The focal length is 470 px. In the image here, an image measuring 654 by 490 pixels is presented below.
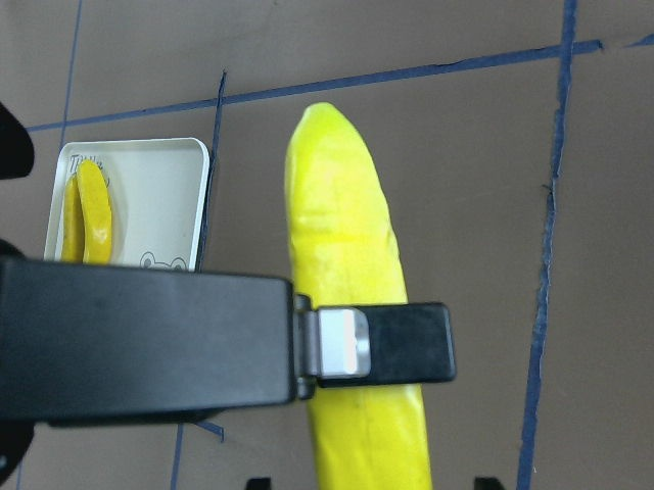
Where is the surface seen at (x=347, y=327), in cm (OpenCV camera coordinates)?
(0.5, 2.1, 12.0)

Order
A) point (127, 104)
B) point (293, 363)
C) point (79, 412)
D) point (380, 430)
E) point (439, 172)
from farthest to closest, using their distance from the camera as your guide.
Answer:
point (127, 104) > point (439, 172) > point (380, 430) > point (293, 363) > point (79, 412)

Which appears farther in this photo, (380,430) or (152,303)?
(380,430)

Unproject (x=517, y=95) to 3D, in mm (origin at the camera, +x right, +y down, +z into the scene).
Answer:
(156, -122, 390)

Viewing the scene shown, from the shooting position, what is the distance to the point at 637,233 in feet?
1.09

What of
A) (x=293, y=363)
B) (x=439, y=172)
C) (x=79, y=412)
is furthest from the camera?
(x=439, y=172)

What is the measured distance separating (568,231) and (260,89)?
376 mm

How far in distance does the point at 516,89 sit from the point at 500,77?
0.062ft

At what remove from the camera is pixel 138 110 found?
703 millimetres

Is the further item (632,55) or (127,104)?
(127,104)

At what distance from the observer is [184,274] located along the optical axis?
0.10 metres

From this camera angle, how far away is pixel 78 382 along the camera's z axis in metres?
0.09

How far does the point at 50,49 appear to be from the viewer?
2.920 feet

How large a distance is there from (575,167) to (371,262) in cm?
28.3

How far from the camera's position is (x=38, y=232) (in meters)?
0.85

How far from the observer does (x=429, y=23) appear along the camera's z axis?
441 millimetres

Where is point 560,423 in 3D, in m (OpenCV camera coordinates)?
(0.172, 0.134, 0.350)

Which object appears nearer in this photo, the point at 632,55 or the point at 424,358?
the point at 424,358

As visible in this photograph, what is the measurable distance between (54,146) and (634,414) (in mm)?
920

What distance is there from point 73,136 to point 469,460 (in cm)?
78.5

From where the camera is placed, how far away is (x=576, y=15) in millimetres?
369

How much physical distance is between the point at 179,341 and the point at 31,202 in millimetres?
945

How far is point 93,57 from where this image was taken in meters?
0.79
